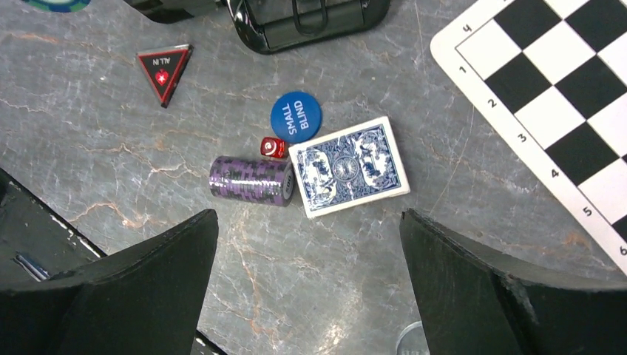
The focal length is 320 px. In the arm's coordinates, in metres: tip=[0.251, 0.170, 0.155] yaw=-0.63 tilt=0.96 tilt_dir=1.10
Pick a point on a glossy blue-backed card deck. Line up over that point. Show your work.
Glossy blue-backed card deck: pixel (347, 163)
Spot straight below the gripper: (341, 205)
Gap right in the image: about 0.005 m
Gap up in the image: about 0.036 m
Image right, in the arm's axes = (cos(yaw), sin(yaw)) = (cos(-0.63), sin(-0.63)) = (0.808, -0.589)
Image up, in the arm's axes = (-sin(yaw), cos(yaw)) = (0.589, 0.808)
Move = gap right * image right + gap up * image up = 0.005 * (0.808, -0.589) + 0.036 * (0.589, 0.808) = (0.025, 0.026) m
New position = tip + move = (0.251, 0.170) + (0.025, 0.026) = (0.276, 0.196) m
Distance to move = sqrt(0.025^2 + 0.026^2) = 0.036 m
Already lined up (within 0.02 m)? 0.036 >= 0.02, so no
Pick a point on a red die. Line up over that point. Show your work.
Red die: pixel (273, 144)
Spot straight below the gripper: (341, 205)
Gap right in the image: about -0.063 m
Gap up in the image: about 0.054 m
Image right, in the arm's axes = (cos(yaw), sin(yaw)) = (cos(-0.63), sin(-0.63)) = (0.808, -0.589)
Image up, in the arm's axes = (-sin(yaw), cos(yaw)) = (0.589, 0.808)
Move = gap right * image right + gap up * image up = -0.063 * (0.808, -0.589) + 0.054 * (0.589, 0.808) = (-0.019, 0.081) m
New position = tip + move = (0.251, 0.170) + (-0.019, 0.081) = (0.232, 0.251) m
Distance to move = sqrt((-0.019)^2 + 0.081^2) = 0.083 m
Already lined up (within 0.02 m)? 0.083 >= 0.02, so no
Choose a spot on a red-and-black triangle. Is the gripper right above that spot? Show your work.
Red-and-black triangle: pixel (164, 61)
Spot straight below the gripper: (341, 205)
Gap right in the image: about -0.183 m
Gap up in the image: about 0.146 m
Image right, in the arm's axes = (cos(yaw), sin(yaw)) = (cos(-0.63), sin(-0.63)) = (0.808, -0.589)
Image up, in the arm's axes = (-sin(yaw), cos(yaw)) = (0.589, 0.808)
Move = gap right * image right + gap up * image up = -0.183 * (0.808, -0.589) + 0.146 * (0.589, 0.808) = (-0.062, 0.226) m
New position = tip + move = (0.251, 0.170) + (-0.062, 0.226) = (0.189, 0.396) m
Distance to move = sqrt((-0.062)^2 + 0.226^2) = 0.234 m
Lined up (within 0.02 m)? 0.234 >= 0.02, so no
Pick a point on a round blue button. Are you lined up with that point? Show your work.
Round blue button: pixel (296, 112)
Spot straight below the gripper: (341, 205)
Gap right in the image: about -0.043 m
Gap up in the image: about 0.085 m
Image right, in the arm's axes = (cos(yaw), sin(yaw)) = (cos(-0.63), sin(-0.63)) = (0.808, -0.589)
Image up, in the arm's axes = (-sin(yaw), cos(yaw)) = (0.589, 0.808)
Move = gap right * image right + gap up * image up = -0.043 * (0.808, -0.589) + 0.085 * (0.589, 0.808) = (0.015, 0.094) m
New position = tip + move = (0.251, 0.170) + (0.015, 0.094) = (0.266, 0.264) m
Distance to move = sqrt(0.015^2 + 0.094^2) = 0.095 m
Lined up (within 0.02 m)? 0.095 >= 0.02, so no
